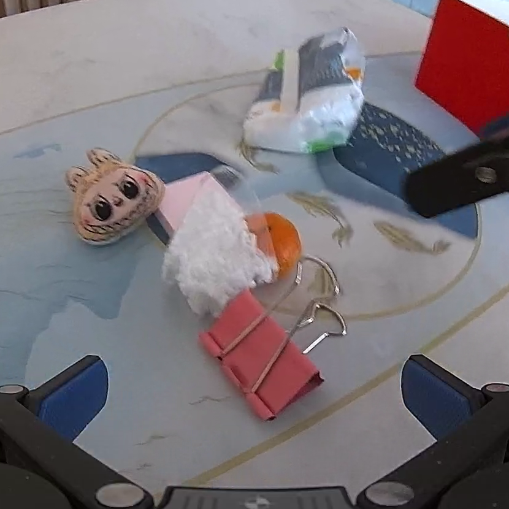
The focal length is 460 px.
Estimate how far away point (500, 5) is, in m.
0.404
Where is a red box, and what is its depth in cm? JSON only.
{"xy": [493, 69], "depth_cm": 34.4}
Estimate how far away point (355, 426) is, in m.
0.193
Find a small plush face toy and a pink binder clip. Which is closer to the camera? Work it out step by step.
Small plush face toy: at (112, 202), depth ≈ 23.8 cm
Pink binder clip: at (262, 363), depth ≈ 19.3 cm
Comparison: 19.3 < 23.8
Closer: pink binder clip
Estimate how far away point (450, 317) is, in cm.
24.0
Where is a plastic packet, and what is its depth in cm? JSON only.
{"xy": [311, 92], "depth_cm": 29.3}
